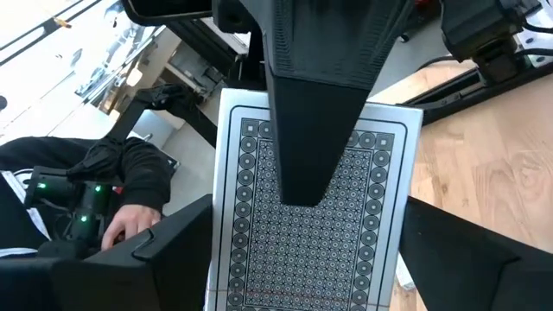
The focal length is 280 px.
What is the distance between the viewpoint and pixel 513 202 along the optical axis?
34.9cm

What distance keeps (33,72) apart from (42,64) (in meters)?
0.148

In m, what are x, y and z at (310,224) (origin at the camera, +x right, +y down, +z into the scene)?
(0.011, 0.023, 0.094)

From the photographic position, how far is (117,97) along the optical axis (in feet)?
13.331

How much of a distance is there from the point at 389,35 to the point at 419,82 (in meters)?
0.631

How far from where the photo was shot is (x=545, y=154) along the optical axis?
0.354m

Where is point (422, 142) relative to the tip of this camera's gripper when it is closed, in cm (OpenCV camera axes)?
(26.1, -4.7, 41.2)

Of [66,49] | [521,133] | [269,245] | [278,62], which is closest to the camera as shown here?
[278,62]

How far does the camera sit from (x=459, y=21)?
0.391 metres

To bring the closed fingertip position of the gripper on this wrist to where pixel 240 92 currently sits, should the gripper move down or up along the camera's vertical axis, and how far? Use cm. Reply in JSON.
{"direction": "up", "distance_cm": 4.0}

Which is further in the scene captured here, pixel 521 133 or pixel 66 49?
pixel 66 49

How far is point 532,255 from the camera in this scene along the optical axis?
0.060 m

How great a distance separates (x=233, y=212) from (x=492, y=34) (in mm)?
474

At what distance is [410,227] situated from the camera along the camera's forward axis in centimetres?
9.0

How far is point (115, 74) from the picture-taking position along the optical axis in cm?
402.1

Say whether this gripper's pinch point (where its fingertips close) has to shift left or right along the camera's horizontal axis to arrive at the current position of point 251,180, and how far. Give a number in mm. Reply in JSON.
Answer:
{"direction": "left", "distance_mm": 19}

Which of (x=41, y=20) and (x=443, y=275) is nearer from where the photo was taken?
(x=443, y=275)

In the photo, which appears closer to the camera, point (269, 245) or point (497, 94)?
point (269, 245)

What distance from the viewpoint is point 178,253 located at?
7.0 cm

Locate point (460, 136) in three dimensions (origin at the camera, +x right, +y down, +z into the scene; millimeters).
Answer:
(306, -34, 464)

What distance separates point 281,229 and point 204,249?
2.6 cm

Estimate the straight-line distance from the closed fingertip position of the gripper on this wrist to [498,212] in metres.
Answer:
0.372

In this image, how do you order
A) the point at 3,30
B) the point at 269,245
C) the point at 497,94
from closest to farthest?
1. the point at 269,245
2. the point at 497,94
3. the point at 3,30

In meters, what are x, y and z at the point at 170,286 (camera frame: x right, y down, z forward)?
(-0.026, 0.031, 0.067)

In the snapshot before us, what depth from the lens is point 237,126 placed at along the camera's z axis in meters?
0.092

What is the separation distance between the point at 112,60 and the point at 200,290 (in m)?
4.795

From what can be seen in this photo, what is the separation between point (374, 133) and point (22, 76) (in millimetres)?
4783
